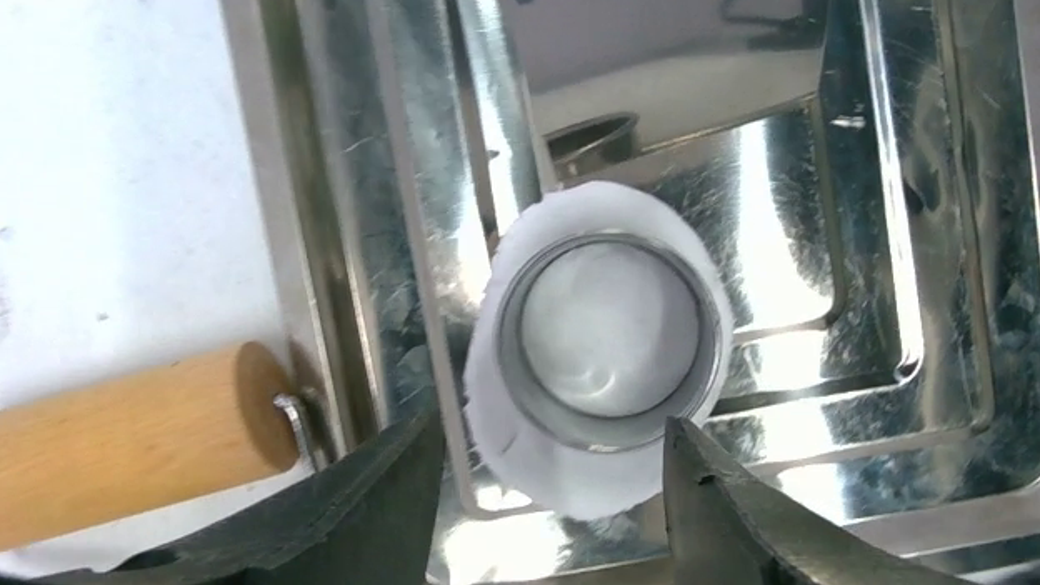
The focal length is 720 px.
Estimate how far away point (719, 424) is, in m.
0.235
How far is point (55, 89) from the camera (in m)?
0.220
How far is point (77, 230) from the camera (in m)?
0.224
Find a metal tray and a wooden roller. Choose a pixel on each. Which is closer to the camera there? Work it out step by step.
Metal tray: pixel (857, 80), depth ~ 22.6 cm
Wooden roller: pixel (170, 434), depth ~ 19.3 cm
Depths: 19.3 < 22.6
Closer to the camera: wooden roller
